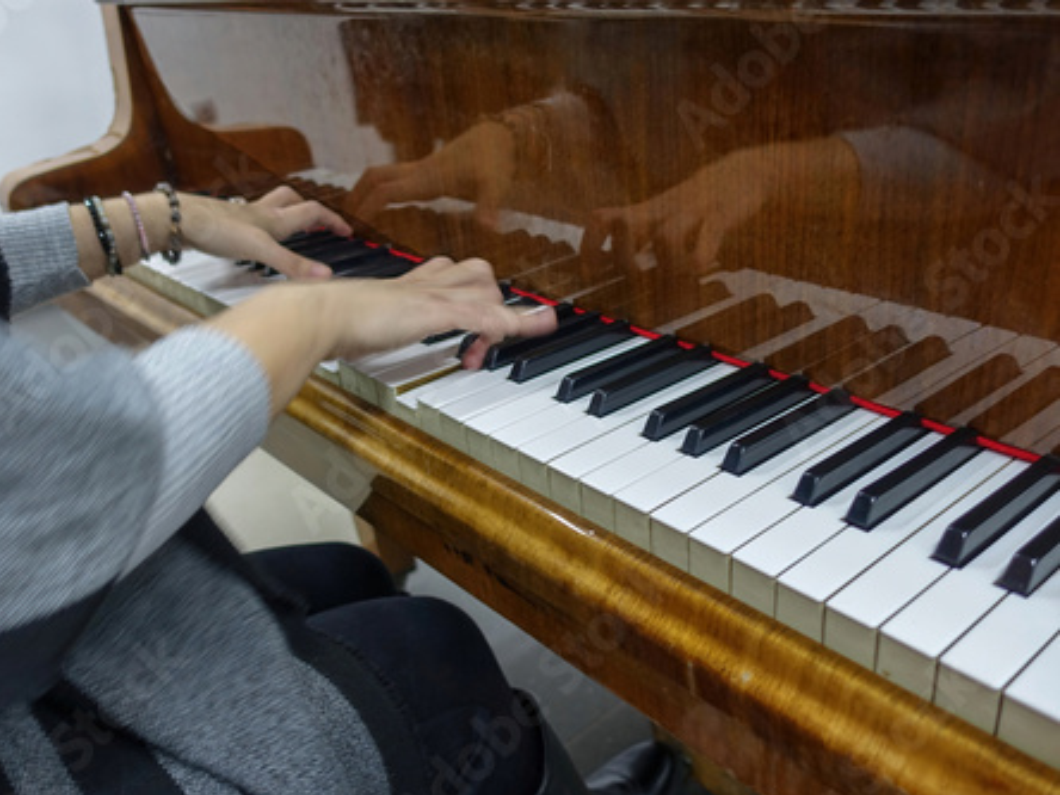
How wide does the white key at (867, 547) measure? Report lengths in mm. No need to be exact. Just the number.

19

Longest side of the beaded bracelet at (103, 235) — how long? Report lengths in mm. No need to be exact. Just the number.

55

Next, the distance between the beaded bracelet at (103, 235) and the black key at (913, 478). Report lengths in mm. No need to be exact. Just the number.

541

